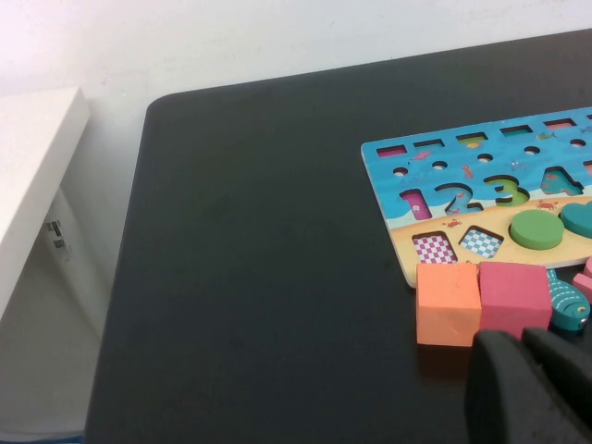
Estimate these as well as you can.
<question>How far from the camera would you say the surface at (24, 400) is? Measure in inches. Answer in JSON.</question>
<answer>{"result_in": 35.1}</answer>
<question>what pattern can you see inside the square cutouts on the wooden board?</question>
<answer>they have a checkered pattern, one in a pinkish red and one in blue.</answer>
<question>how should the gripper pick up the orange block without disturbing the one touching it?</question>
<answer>grip it by its front and back faces, since its right side is pressed against the other block.</answer>
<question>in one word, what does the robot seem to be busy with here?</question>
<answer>puzzle</answer>
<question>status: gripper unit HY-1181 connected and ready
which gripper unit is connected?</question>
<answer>unit HY-1181</answer>
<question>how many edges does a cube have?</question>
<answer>12 edges</answer>
